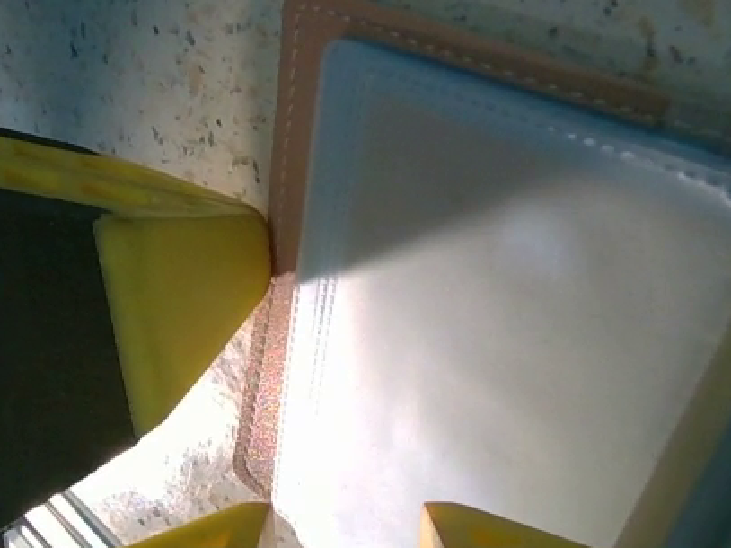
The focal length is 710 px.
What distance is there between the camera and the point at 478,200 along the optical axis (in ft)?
0.294

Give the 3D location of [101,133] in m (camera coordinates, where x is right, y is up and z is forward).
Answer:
(-0.060, 0.032, 0.156)

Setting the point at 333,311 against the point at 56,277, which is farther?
the point at 333,311

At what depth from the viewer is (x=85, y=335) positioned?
94 mm

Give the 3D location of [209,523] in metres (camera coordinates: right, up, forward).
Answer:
(-0.019, -0.030, 0.082)

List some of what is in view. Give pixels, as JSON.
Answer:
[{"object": "clear pocket", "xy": [478, 306]}]

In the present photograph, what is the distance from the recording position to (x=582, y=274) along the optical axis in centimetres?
8.3

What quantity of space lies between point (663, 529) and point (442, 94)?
0.061 meters

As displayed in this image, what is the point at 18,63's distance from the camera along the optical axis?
16.9 centimetres

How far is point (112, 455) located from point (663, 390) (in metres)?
0.076

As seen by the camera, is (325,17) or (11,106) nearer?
(325,17)

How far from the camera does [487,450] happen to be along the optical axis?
0.101m

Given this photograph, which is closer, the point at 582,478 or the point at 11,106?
the point at 582,478

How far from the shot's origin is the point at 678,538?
87 mm

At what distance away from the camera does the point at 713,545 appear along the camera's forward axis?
0.280ft

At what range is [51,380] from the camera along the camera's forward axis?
0.308ft

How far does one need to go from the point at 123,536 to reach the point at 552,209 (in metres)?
0.199

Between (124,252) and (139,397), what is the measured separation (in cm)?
2.2
